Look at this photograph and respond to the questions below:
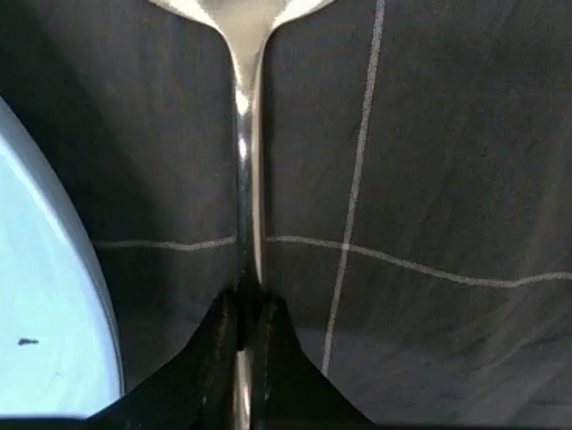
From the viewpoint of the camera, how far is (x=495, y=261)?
5.10 inches

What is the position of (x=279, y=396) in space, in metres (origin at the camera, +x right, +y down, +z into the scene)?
(-0.001, 0.025, 0.084)

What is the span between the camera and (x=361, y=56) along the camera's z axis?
108mm

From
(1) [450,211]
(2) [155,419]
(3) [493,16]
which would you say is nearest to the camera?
(2) [155,419]

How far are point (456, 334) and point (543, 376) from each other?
2.7 cm

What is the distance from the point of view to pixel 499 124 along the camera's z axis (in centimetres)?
11.3

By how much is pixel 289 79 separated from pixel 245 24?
1.3cm

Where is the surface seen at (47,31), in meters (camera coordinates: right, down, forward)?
(-0.043, -0.033, 0.109)

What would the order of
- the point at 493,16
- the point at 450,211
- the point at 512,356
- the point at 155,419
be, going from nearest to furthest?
the point at 155,419, the point at 493,16, the point at 450,211, the point at 512,356

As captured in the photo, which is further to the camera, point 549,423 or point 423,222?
point 549,423

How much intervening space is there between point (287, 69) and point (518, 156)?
0.047m

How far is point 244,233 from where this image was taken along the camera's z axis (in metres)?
0.129

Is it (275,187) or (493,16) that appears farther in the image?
(275,187)

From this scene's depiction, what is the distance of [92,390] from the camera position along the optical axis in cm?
15.5

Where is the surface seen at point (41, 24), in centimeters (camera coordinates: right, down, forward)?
(-4.4, -3.4, 10.8)

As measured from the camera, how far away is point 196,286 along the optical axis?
0.462ft

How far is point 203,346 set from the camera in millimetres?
106

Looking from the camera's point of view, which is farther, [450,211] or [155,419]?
[450,211]

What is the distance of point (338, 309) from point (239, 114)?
5.4 centimetres

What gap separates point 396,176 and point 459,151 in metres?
0.013

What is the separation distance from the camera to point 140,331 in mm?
151

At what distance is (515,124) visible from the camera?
11.3cm
